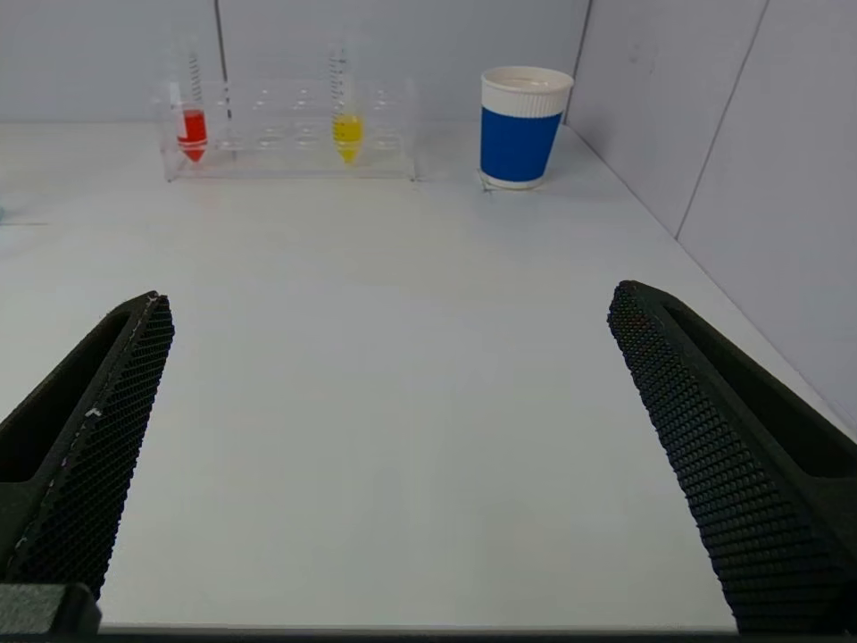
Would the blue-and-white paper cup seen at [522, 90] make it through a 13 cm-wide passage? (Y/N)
Y.

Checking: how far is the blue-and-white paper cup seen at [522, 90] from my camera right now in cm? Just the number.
46.6

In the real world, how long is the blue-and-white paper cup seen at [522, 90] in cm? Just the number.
10.9

